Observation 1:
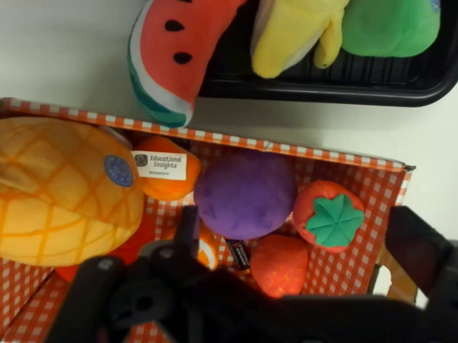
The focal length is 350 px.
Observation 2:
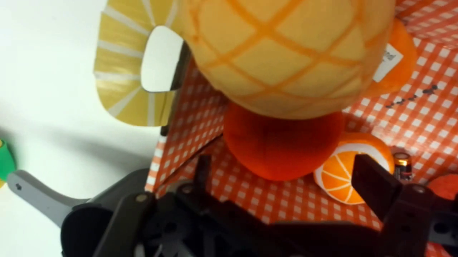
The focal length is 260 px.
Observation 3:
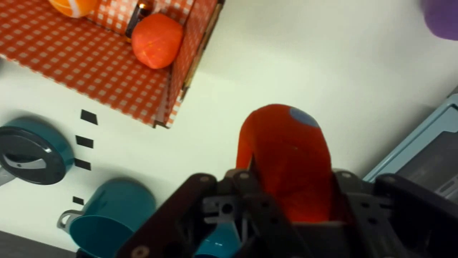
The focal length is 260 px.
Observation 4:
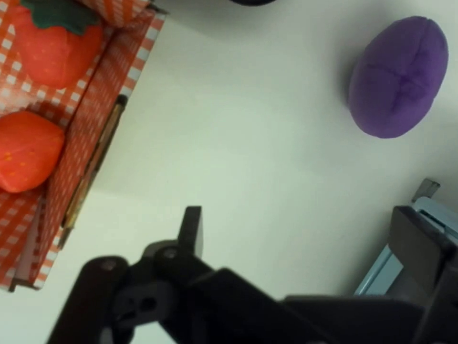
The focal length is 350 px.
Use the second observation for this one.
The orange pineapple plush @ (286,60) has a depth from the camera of 3.1 inches.
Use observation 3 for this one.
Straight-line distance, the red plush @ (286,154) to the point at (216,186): 1.6 inches.
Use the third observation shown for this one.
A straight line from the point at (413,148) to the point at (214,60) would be 10.4 inches long.
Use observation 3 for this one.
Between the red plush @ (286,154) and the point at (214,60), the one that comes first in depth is the red plush @ (286,154).
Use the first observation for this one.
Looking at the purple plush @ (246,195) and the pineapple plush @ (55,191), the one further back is the purple plush.
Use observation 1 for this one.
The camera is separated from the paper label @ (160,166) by 9.6 inches.
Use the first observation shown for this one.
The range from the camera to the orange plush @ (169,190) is 10.1 inches.
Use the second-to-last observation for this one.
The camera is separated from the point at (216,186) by 4.8 inches.
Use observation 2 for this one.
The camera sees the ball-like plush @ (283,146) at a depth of 6.2 inches.
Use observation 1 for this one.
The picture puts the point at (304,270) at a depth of 12.2 inches.
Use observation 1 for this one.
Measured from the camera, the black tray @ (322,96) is 10.6 inches away.
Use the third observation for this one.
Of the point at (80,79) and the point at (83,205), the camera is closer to the point at (80,79).
